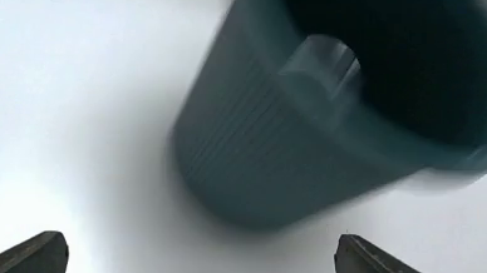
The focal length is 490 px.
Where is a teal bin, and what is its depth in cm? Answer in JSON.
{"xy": [358, 72], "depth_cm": 47.5}
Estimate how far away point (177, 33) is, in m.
0.535
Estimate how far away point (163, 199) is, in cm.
46.2
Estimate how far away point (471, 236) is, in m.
0.590
